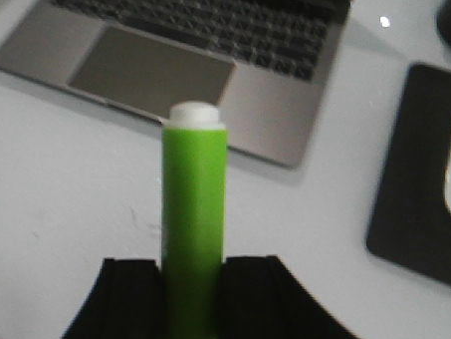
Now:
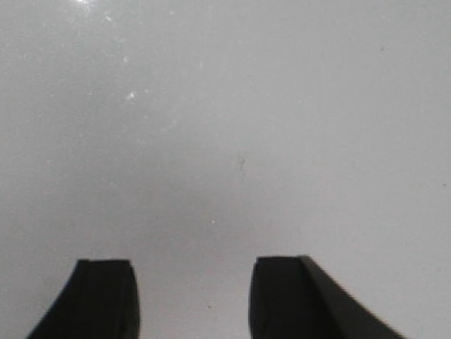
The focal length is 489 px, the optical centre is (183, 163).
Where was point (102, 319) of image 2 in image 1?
on the gripper
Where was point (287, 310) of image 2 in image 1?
on the gripper
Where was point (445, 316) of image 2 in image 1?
out of view
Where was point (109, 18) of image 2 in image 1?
out of view
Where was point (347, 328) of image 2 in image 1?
on the gripper
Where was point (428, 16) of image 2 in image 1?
out of view
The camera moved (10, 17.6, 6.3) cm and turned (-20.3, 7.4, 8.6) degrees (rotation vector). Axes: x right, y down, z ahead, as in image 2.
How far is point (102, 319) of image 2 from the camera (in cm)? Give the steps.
Match in image 1: it moves with the camera, so can't triangulate
Estimated depth ≈ 8.9 cm
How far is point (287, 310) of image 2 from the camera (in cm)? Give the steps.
Match in image 1: it moves with the camera, so can't triangulate
Estimated depth ≈ 9.3 cm
